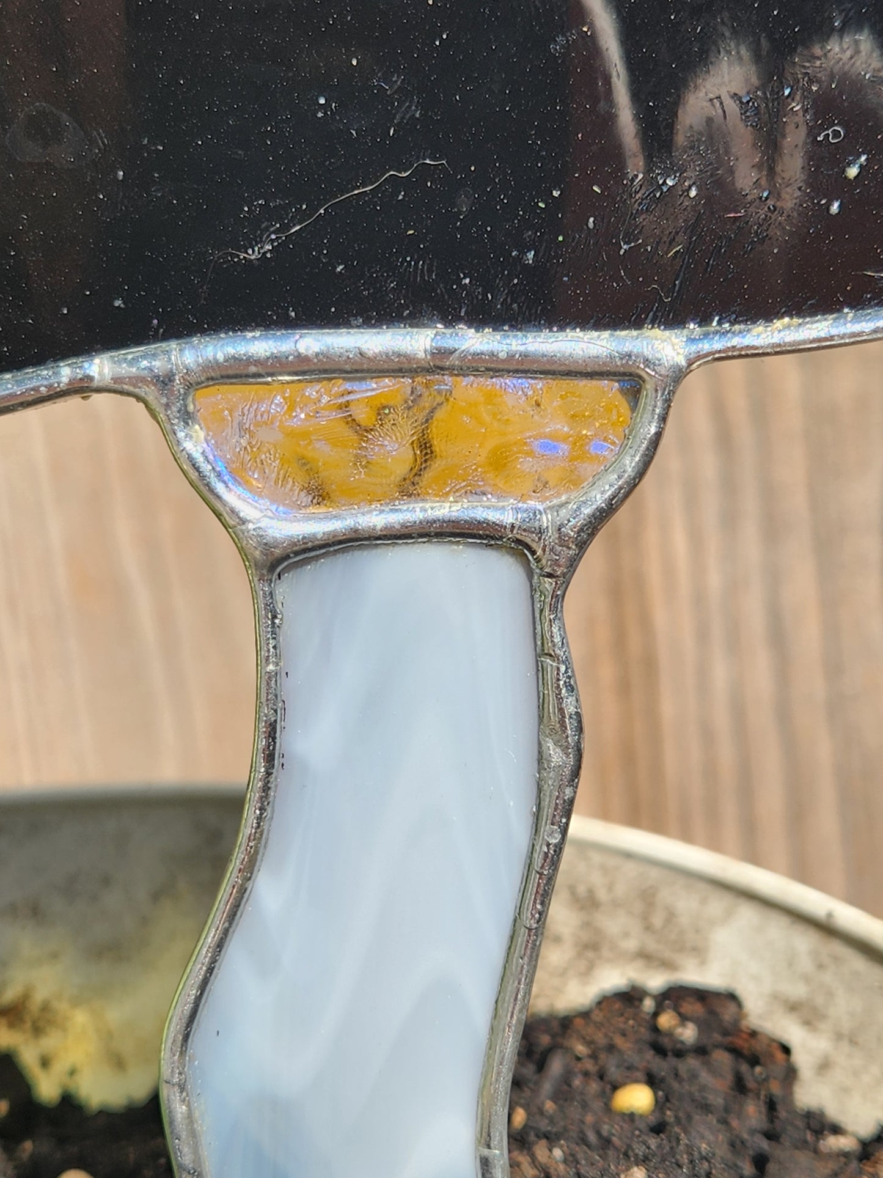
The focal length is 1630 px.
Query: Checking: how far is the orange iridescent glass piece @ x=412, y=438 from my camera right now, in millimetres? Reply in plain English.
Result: The depth of the orange iridescent glass piece @ x=412, y=438 is 120 millimetres.
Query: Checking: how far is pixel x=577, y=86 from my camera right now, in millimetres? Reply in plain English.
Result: The depth of pixel x=577, y=86 is 113 millimetres.
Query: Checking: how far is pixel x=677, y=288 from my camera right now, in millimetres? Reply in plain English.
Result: The depth of pixel x=677, y=288 is 118 millimetres.
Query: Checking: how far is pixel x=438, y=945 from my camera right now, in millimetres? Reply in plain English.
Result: The depth of pixel x=438, y=945 is 126 millimetres.
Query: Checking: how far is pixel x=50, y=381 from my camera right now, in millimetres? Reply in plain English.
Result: The depth of pixel x=50, y=381 is 116 millimetres.
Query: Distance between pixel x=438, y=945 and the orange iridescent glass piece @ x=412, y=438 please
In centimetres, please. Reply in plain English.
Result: The Euclidean distance from pixel x=438, y=945 to the orange iridescent glass piece @ x=412, y=438 measures 3.9 centimetres.
